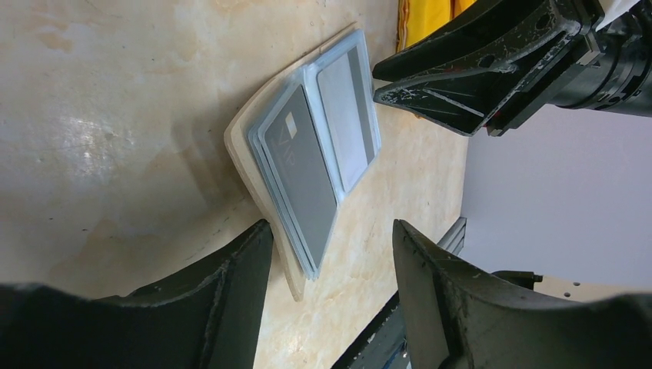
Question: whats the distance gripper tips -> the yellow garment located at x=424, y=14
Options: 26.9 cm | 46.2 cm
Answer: 26.9 cm

